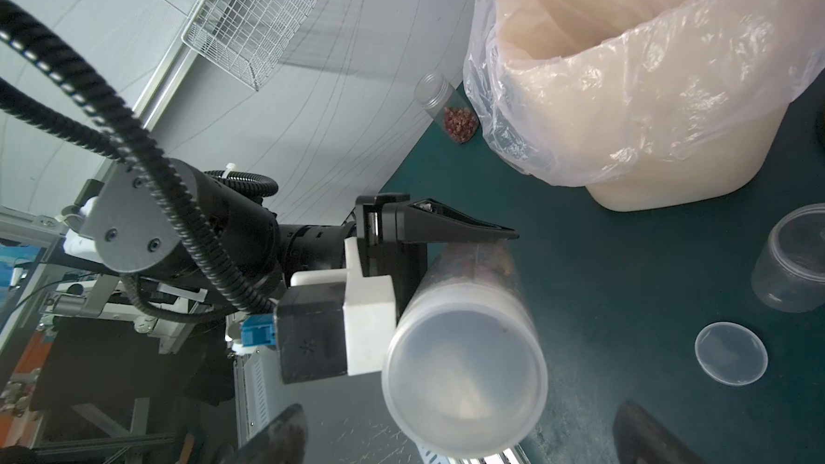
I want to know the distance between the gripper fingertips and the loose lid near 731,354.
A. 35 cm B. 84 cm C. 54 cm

A

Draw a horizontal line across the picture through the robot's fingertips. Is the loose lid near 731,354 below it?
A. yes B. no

B

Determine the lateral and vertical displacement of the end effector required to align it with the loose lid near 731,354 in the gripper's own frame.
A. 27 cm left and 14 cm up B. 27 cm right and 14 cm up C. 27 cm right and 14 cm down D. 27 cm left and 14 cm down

C

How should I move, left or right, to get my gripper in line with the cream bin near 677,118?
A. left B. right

B

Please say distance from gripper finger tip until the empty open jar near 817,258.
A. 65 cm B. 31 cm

B

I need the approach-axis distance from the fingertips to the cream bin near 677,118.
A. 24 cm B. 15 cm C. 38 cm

B

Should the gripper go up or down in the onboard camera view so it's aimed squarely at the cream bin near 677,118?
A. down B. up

B

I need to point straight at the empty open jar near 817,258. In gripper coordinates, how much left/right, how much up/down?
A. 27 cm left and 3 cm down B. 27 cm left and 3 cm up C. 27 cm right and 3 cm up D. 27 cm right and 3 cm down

D

